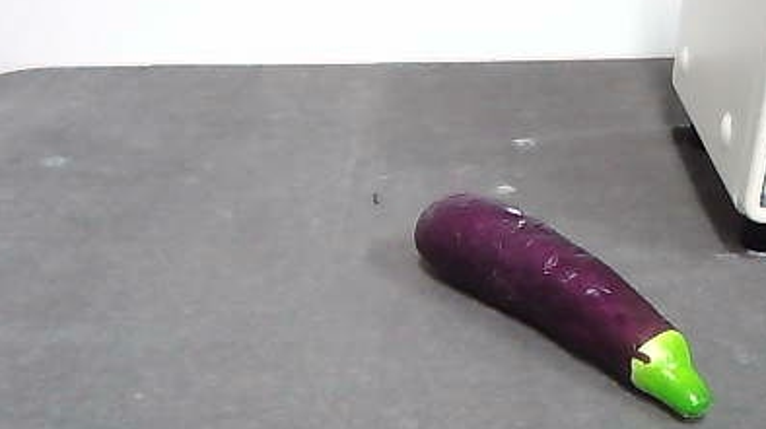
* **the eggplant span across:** 1.5 inches
